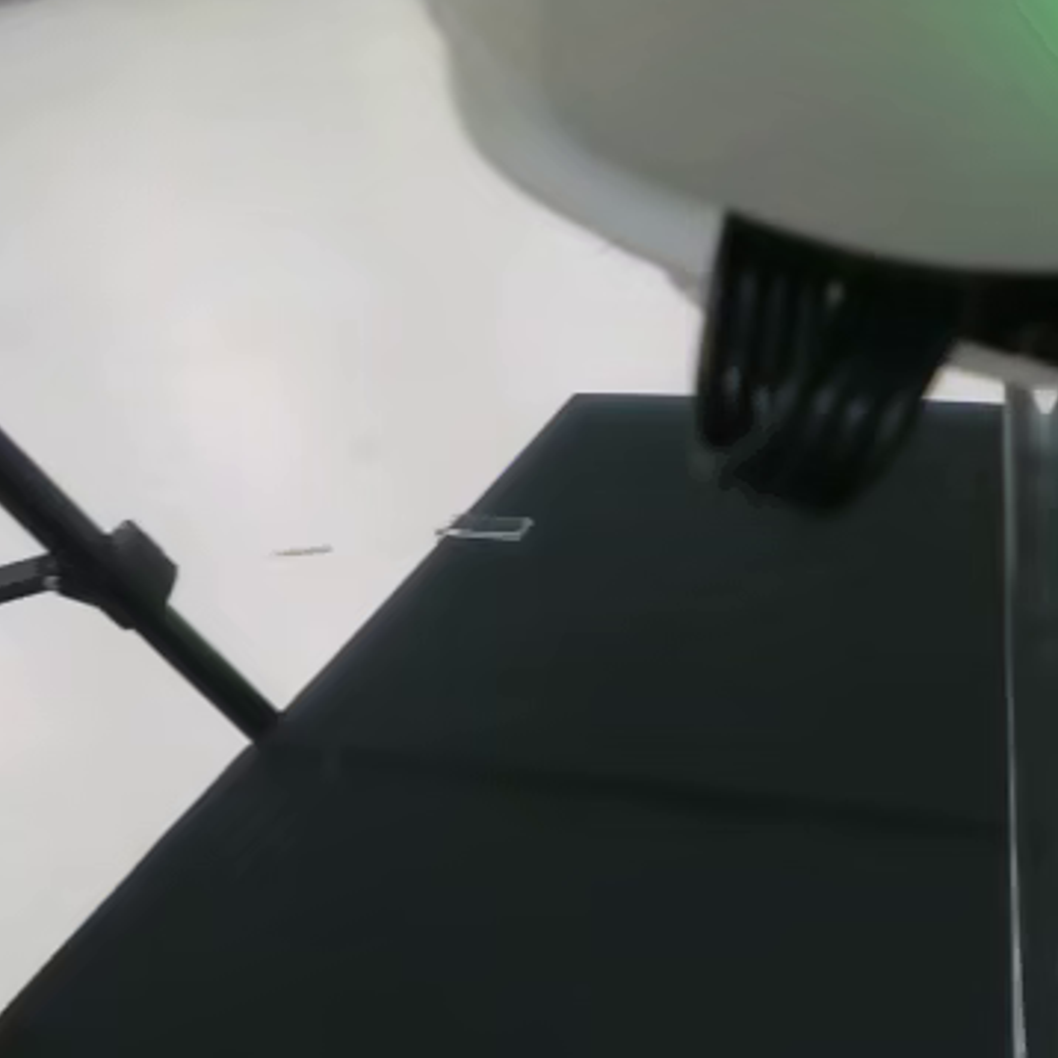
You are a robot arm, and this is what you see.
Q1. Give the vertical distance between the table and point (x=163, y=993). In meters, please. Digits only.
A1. 0.000

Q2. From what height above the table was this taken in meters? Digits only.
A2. 0.437

